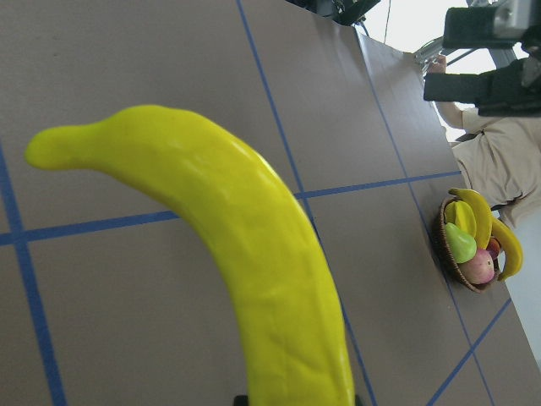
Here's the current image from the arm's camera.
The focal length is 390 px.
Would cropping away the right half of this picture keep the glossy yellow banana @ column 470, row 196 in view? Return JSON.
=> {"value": "no"}
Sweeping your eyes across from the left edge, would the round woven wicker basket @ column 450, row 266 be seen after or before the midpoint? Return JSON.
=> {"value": "after"}
